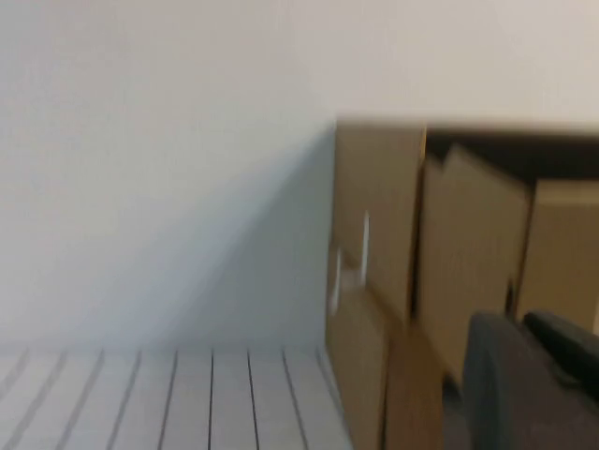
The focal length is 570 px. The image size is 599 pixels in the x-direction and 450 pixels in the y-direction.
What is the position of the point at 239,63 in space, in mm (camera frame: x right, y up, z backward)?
(-57, 176, -592)

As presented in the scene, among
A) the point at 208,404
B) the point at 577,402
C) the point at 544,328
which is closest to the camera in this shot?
the point at 577,402

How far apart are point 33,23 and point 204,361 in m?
0.40

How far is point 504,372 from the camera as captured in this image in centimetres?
8.9

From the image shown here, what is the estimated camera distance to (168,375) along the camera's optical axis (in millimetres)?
626

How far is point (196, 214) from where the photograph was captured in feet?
2.08

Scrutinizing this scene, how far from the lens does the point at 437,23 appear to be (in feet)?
1.96

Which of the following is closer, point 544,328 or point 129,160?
point 544,328

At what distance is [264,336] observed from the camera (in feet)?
2.22

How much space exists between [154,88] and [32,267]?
0.789 ft

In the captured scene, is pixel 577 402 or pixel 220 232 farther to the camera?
pixel 220 232

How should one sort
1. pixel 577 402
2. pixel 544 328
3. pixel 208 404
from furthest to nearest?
pixel 208 404, pixel 544 328, pixel 577 402

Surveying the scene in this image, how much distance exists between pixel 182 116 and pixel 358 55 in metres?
0.20

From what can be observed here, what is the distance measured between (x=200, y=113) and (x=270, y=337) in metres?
0.27

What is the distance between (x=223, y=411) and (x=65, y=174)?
298 millimetres

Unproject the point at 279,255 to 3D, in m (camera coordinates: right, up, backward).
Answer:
(-0.016, -0.027, -0.655)

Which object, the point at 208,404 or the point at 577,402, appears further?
the point at 208,404

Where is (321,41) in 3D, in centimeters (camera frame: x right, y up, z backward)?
(2.9, 19.8, -59.3)

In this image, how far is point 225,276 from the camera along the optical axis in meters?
0.66

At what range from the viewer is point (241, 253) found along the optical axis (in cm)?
65.0

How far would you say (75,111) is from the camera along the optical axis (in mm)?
591

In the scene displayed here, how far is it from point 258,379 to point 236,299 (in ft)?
0.31

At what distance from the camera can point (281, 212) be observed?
0.64 m
